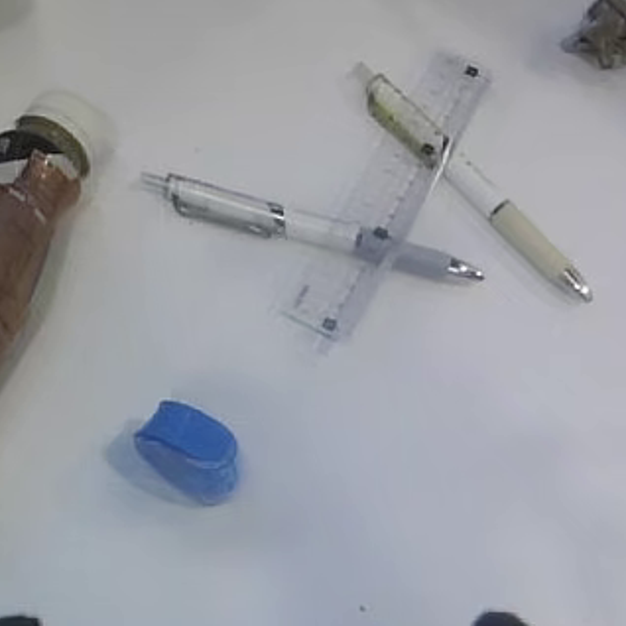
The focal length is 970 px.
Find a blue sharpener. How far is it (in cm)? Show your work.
Position in the image: (187, 449)
Opposite edges: (152, 417), (234, 487)
Size in the image = √((234 - 152)² + (487 - 417)²) = 108 px
True size ≈ 3.9 cm
Distance from the camera = focal length × true size / size in the image = 970 × 3.9 / 108 = 35.0 cm
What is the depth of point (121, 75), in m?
0.434
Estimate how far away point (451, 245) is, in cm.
41.5
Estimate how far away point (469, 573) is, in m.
0.361
